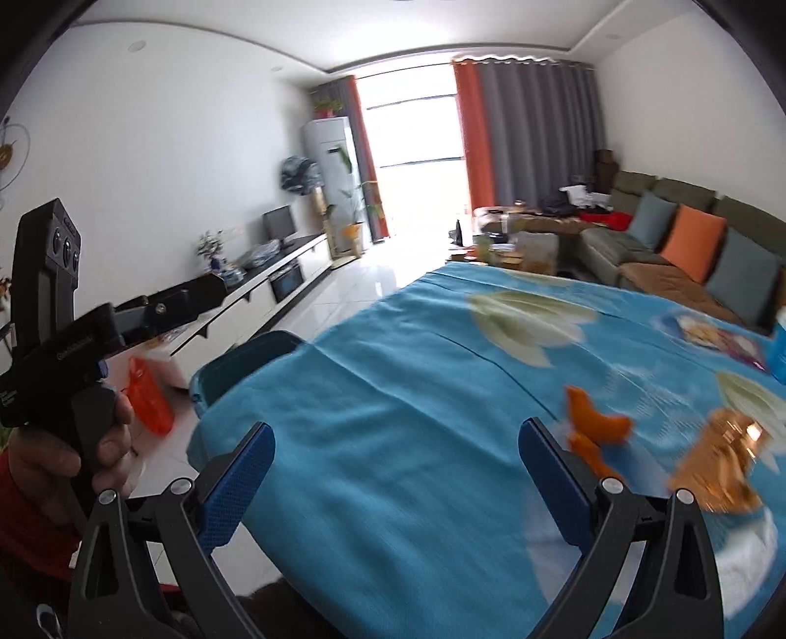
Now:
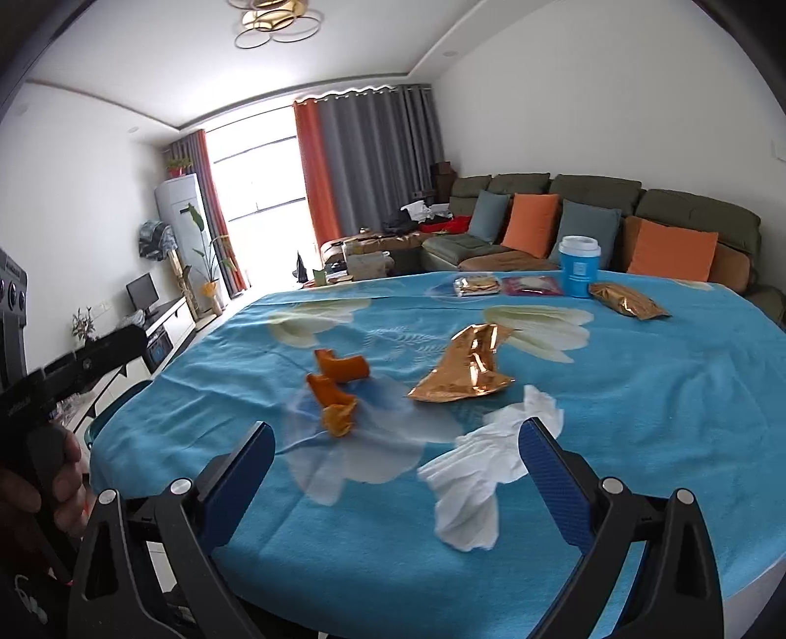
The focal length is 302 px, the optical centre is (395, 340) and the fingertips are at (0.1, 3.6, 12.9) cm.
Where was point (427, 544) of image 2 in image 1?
out of view
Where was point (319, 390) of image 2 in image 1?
[585, 458]
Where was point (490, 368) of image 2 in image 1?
[743, 475]
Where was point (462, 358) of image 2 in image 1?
[713, 445]
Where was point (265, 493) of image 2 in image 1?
[499, 604]
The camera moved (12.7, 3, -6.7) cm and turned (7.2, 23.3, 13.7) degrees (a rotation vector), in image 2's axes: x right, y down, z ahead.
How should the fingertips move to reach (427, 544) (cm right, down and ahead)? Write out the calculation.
Match in image 1: out of view, so can't triangulate
Depth by eye ~ 12.8 cm
Right of the camera ~ 1.6 cm
Down from the camera ~ 10.4 cm
From the fingertips = (right, down, depth) - fingertips = (1.6, 10.4, 12.8) - (0.1, 3.6, 12.9) = (1.5, 6.8, -0.1) cm
Would the fingertips close on that exact spot? no
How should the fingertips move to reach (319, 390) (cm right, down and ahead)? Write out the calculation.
Match in image 1: (585, 458)
Lens distortion: too large to triangulate
Depth by eye ~ 24.4 cm
Right of the camera ~ -6.4 cm
Down from the camera ~ 4.2 cm
From the fingertips = (right, down, depth) - fingertips = (-6.4, 4.2, 24.4) - (0.1, 3.6, 12.9) = (-6.5, 0.6, 11.5) cm
Would the fingertips close on that exact spot? no
